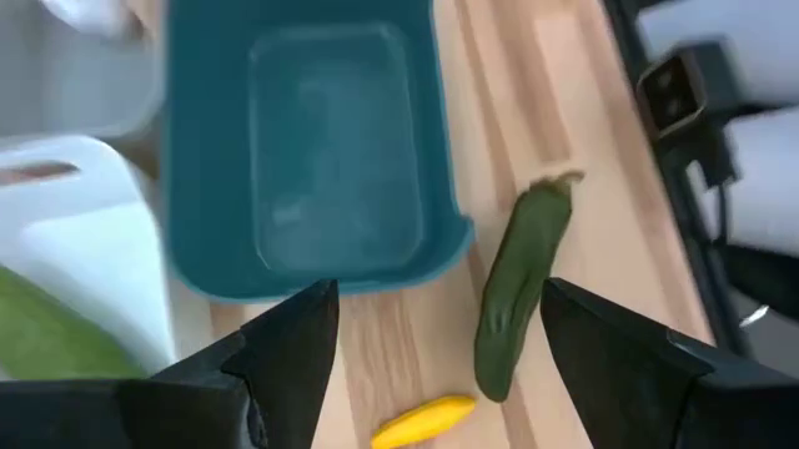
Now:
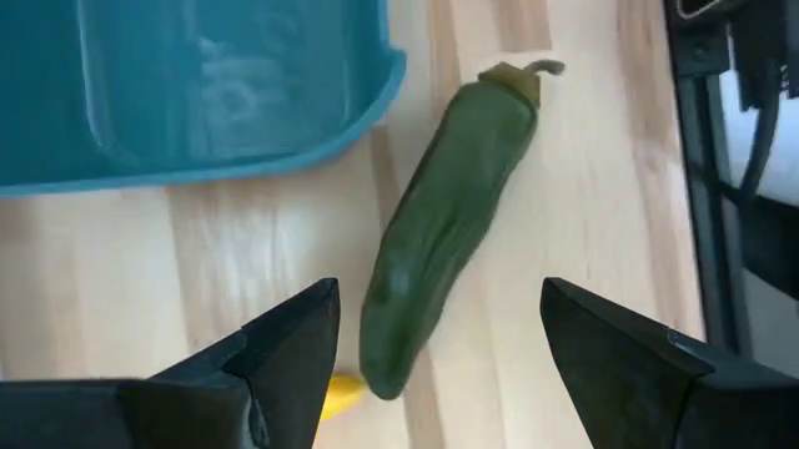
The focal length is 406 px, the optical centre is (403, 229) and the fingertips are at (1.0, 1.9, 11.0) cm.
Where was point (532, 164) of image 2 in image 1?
[573, 238]
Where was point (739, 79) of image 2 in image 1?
[699, 170]
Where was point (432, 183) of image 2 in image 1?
[512, 253]
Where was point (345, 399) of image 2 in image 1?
[464, 409]
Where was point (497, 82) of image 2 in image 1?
[542, 187]
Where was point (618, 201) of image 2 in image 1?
[635, 257]
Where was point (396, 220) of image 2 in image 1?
[490, 280]
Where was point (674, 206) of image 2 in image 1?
[673, 255]
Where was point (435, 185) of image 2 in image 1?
[514, 253]
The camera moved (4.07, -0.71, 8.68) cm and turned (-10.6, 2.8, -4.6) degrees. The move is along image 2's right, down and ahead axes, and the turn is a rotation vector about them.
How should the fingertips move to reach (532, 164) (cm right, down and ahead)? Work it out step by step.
In image 1: (573, 238)
Lens distortion: small, but there's too little parallax to triangulate reliably
Estimated depth ≈ 17.9 cm
Right of the camera = (x − centre x) × depth / focal length = (532 − 403) × 17.9 / 406 = 5.7 cm
Down from the camera = (y − centre y) × depth / focal length = (164 − 229) × 17.9 / 406 = -2.9 cm
Offset = (right, down, depth) − fingertips = (5.7, -2.9, 17.9) − (1.0, 1.9, 11.0) = (4.7, -4.8, 6.9) cm
Would closing now pinch that exact spot? no
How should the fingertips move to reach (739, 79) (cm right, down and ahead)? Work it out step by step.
In image 1: (699, 170)
Lens distortion: small
Corrected for the turn = (699, 170) rotated by (10.6, -2.8, 4.6) degrees = (687, 118)
Shift in x = 687 − 739 = -52 px
Pixels from centre = 687 − 403 = 284 px
Depth = (focal length × move right − pixels from centre × move ahead) / shift = (406 × 4.07 − 284 × 8.68) / (-52) = (1652.42 − 2465.12) / (-52) = -812.7 / (-52) = 15.6 cm
Right of the camera ≈ 13.1 cm
Down from the camera ≈ -5.8 cm
Offset = (right, down, depth) − fingertips = (13.1, -5.8, 15.6) − (1.0, 1.9, 11.0) = (12.1, -7.7, 4.6) cm
Would closing now pinch that exact spot? no
